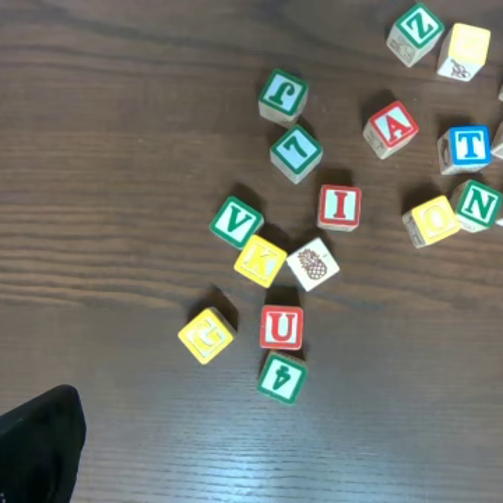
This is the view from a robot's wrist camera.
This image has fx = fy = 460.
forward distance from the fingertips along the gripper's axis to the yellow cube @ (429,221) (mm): 249
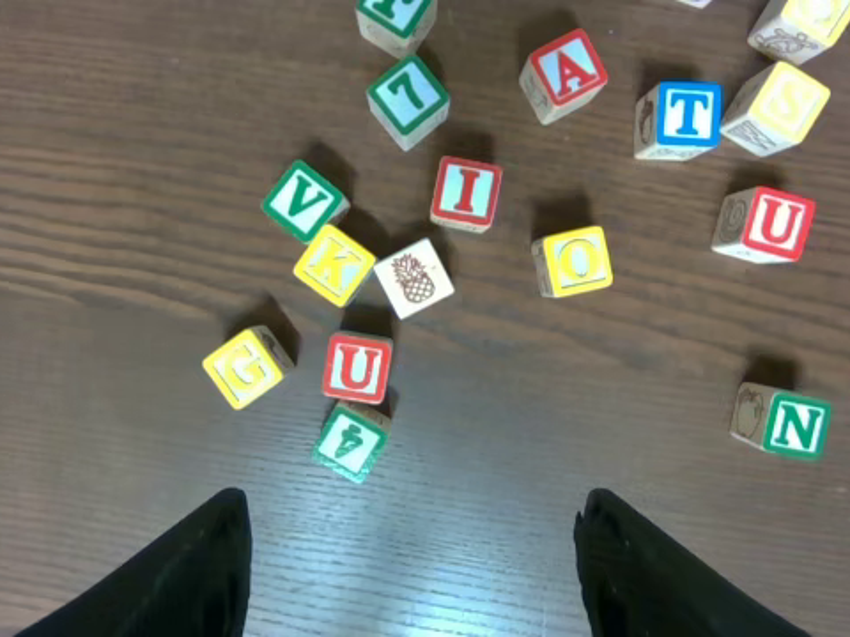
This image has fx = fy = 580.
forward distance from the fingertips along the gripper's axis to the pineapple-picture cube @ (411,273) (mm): 189
